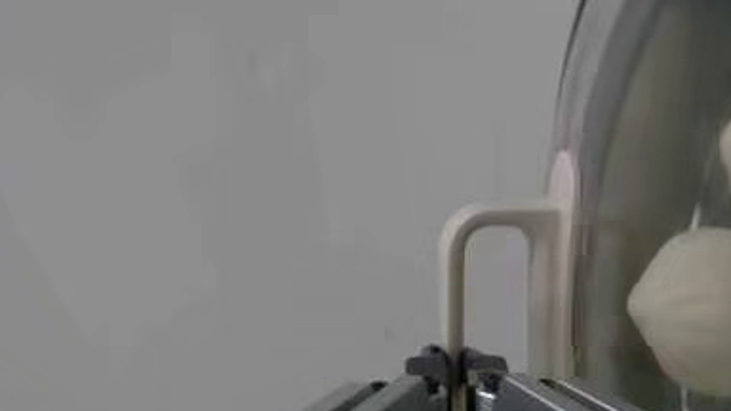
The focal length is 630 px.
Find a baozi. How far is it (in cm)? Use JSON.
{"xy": [705, 295], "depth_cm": 27.0}
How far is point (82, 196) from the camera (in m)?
0.551
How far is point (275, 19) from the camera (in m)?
0.541
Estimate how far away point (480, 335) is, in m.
0.561
